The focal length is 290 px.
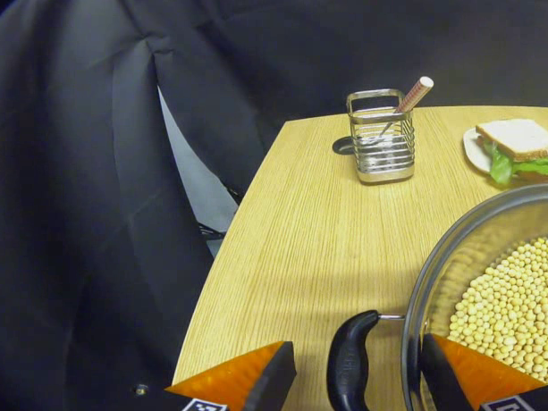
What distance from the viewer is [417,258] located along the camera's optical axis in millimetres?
202

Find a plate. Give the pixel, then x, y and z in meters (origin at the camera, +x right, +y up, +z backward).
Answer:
(476, 151), at (0.237, 0.077, -0.274)

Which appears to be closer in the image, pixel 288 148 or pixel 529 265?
pixel 529 265

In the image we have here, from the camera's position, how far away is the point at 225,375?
0.104 meters

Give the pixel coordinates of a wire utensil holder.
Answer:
[381,135]

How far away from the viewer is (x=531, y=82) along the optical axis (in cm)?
39.9

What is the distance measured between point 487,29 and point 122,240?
3.074ft

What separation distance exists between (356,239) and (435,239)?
0.229ft

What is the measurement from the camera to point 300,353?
169 millimetres

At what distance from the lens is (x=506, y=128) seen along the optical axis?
251 millimetres

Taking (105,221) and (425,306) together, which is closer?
(425,306)

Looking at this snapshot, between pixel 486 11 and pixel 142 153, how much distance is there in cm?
82.0

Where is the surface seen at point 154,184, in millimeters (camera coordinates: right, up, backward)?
(-277, 53, -614)

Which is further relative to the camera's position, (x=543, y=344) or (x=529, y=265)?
(x=529, y=265)

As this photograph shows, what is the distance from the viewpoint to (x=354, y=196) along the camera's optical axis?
290 mm

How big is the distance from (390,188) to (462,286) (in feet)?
0.509

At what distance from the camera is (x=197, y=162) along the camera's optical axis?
0.731 meters

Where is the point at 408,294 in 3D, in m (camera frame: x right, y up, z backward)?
(0.094, -0.074, -0.180)

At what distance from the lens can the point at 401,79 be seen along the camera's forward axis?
1.769 ft
